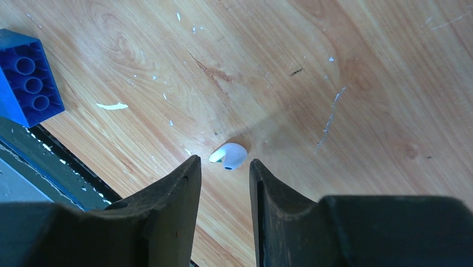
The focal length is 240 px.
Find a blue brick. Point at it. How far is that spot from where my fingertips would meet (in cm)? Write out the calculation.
Where the fingertips would meet: at (224, 161), depth ~ 14.9 cm
Blue brick: at (30, 97), depth ~ 18.8 cm
Forward = object depth - fingertip depth = 18.8 - 14.9 = 3.9 cm
Right of the fingertips ~ -15.6 cm
Down from the fingertips ~ -4.5 cm
Total distance = sqrt(forward**2 + right**2 + down**2) = sqrt(3.9**2 + (-15.6)**2 + (-4.5)**2) = 16.7 cm
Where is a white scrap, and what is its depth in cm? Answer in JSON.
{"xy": [120, 105], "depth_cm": 18.6}
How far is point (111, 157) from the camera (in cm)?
23.1
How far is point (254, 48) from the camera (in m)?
0.123
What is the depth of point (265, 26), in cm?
11.6
